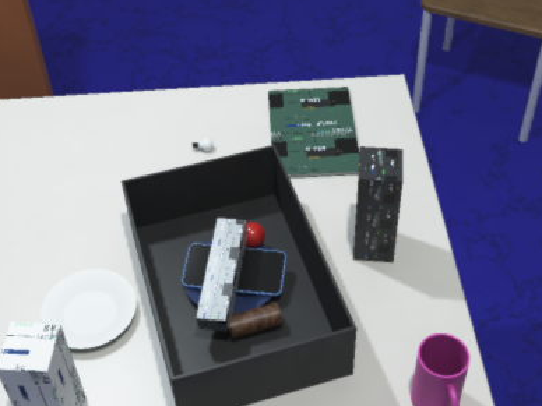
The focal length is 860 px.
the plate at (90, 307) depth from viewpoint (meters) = 1.36
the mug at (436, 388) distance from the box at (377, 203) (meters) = 0.29
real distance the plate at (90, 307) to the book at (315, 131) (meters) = 0.53
